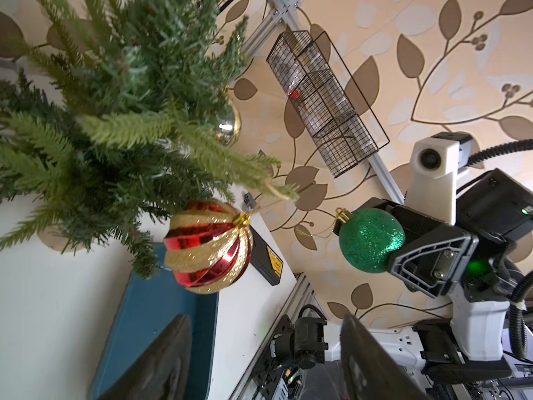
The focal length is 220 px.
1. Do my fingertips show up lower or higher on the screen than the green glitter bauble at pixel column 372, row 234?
lower
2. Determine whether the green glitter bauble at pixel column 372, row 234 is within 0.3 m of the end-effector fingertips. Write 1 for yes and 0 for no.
1
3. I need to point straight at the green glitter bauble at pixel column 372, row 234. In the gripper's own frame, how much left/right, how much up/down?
0.094 m right / 0.027 m down
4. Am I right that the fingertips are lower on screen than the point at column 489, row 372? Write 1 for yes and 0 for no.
0
